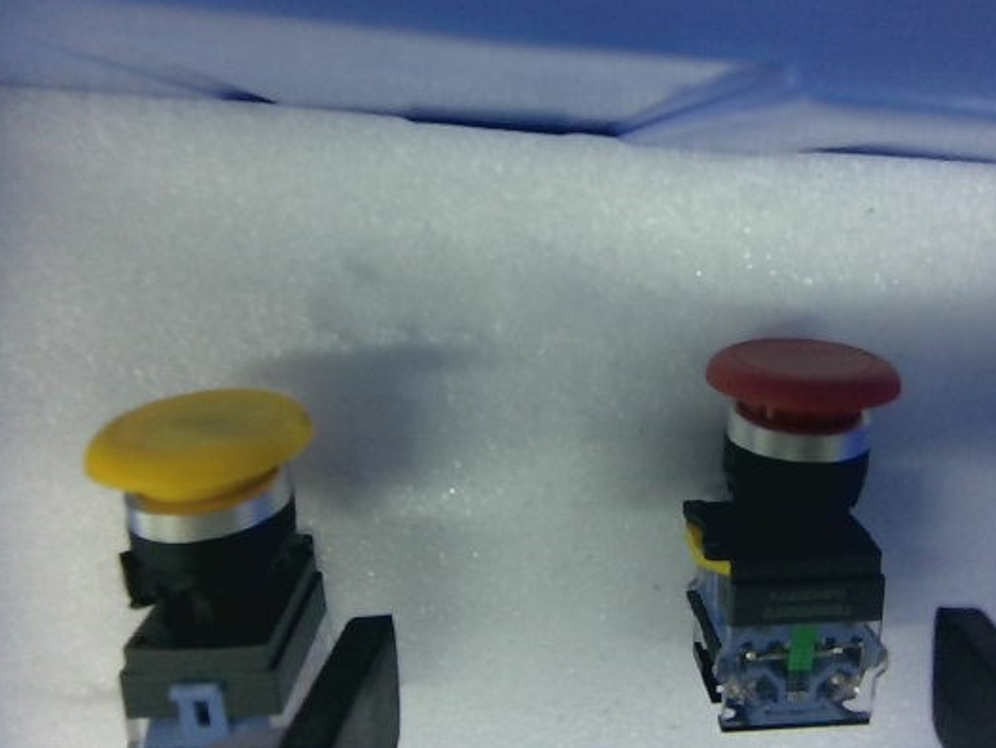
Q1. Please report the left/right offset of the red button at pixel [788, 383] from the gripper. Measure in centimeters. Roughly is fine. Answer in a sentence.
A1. The lateral shift required before the jaws line up with the red button at pixel [788, 383] is 3 centimetres to the right.

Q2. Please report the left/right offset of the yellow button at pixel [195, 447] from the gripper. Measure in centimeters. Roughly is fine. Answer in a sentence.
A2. The lateral shift required before the jaws line up with the yellow button at pixel [195, 447] is 9 centimetres to the left.

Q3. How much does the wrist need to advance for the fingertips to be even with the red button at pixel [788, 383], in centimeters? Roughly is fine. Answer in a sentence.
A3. Ignoring sideways offset, the red button at pixel [788, 383] is ahead of the fingertips along the gripper's axis by 2 centimetres.

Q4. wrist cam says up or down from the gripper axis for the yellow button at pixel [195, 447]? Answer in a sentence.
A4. As shown by the wrist cam, the gripper reaches the yellow button at pixel [195, 447] in aim by moving up.

